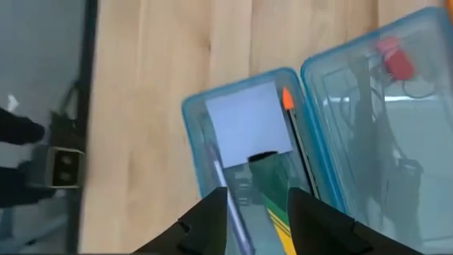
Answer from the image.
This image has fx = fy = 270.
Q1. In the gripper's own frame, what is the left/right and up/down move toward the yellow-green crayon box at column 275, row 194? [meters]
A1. right: 0.022 meters, down: 0.055 meters

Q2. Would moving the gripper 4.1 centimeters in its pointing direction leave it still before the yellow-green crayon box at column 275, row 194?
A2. yes

